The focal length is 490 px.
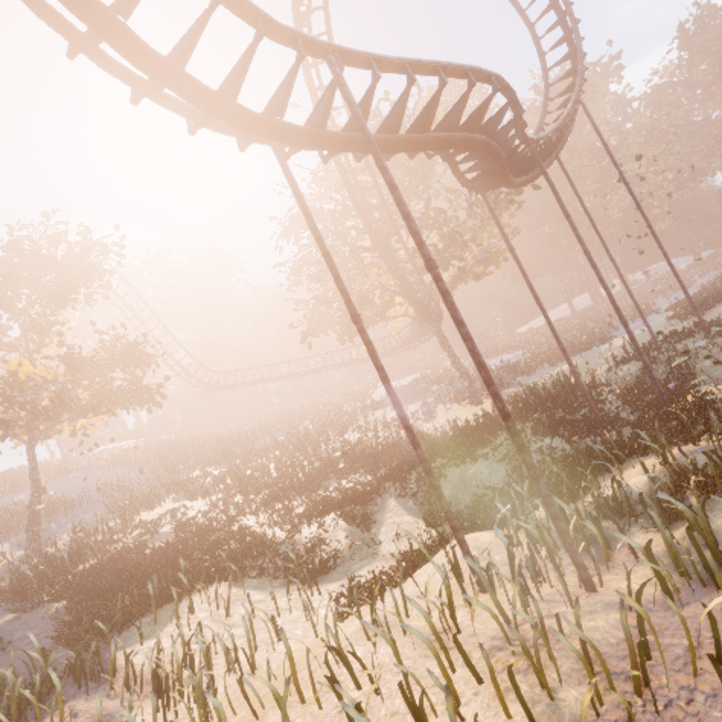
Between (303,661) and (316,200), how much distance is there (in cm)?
3106

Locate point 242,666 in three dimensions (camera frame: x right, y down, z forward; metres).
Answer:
(-2.57, 6.66, 10.69)

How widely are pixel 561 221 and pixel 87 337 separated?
208 ft

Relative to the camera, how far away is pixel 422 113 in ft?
33.1

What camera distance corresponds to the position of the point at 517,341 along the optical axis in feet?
177

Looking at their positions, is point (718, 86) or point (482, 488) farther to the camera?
point (718, 86)

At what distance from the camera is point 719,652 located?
17.0 feet

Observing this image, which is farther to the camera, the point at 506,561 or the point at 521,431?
the point at 521,431

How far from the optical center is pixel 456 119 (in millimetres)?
10568

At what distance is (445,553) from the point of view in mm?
10052

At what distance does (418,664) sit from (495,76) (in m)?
11.7

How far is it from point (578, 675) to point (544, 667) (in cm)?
39

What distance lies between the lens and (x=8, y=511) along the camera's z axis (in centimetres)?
3444

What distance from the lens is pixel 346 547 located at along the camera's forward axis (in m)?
14.7

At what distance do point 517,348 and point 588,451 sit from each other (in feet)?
132

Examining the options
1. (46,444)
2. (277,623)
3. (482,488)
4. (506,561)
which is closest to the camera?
(506,561)

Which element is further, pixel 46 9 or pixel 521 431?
pixel 521 431

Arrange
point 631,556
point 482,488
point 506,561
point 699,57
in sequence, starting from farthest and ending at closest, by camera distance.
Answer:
point 699,57 → point 482,488 → point 506,561 → point 631,556

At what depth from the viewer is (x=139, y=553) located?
1969 centimetres

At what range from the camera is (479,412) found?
28.1 meters

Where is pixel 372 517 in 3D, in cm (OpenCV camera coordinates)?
(39, 523, 1638)

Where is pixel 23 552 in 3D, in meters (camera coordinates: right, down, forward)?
(-17.44, 9.87, 25.33)

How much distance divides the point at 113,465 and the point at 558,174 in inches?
2472
